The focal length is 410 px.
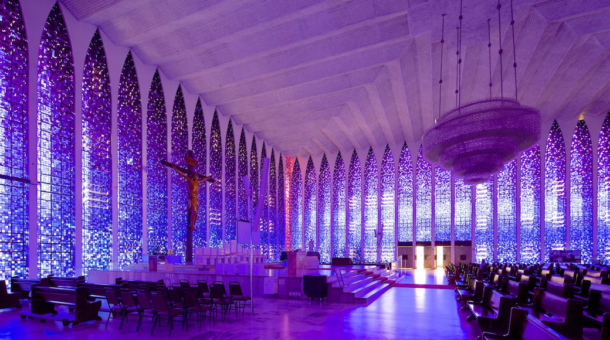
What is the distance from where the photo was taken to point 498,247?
22.4 metres

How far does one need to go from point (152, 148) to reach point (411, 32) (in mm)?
9595

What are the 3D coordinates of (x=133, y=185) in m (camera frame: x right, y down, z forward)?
(-5.70, 0.52, 13.62)

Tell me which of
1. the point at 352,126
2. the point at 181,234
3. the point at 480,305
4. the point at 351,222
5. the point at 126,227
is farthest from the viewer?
the point at 351,222

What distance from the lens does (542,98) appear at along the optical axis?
1902 cm

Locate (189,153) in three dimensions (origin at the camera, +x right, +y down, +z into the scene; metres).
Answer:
(-4.18, -0.61, 14.85)

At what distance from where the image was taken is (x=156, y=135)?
589 inches

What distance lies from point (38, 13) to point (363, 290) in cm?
1072

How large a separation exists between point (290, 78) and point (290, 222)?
1272 cm

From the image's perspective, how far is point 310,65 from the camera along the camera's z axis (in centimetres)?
1533

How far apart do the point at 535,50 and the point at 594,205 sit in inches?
432

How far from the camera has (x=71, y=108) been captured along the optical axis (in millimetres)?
11312

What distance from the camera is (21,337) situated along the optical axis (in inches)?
215

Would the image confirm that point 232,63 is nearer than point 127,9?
No

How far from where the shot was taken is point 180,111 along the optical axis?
16.6 meters

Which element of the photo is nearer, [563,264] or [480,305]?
[480,305]

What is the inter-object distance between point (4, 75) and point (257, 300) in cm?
776

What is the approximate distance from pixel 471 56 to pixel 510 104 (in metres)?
7.37

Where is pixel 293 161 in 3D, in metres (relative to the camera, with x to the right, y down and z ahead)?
(-0.77, -0.57, 27.69)

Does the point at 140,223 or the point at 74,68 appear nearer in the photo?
the point at 74,68

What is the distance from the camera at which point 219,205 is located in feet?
62.1

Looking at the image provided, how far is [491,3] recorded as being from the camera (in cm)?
1041

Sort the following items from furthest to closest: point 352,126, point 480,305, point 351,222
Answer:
1. point 351,222
2. point 352,126
3. point 480,305
